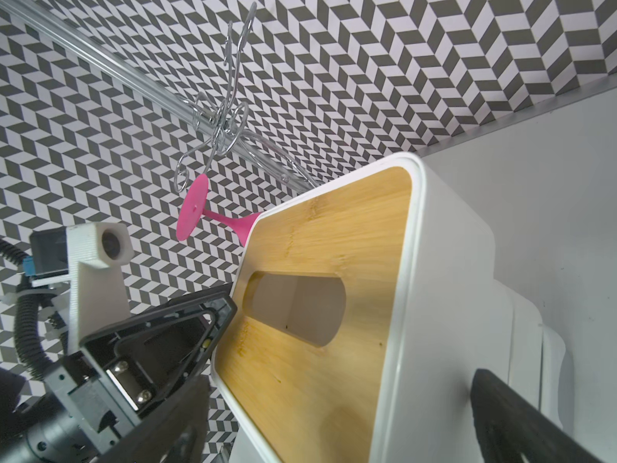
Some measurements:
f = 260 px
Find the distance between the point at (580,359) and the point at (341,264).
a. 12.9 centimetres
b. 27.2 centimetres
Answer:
b
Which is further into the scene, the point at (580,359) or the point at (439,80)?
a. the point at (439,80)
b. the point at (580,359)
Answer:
a
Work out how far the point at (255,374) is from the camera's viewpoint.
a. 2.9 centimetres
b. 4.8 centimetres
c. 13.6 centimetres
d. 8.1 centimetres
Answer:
c
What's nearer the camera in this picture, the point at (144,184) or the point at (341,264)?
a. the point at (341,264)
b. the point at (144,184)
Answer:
a
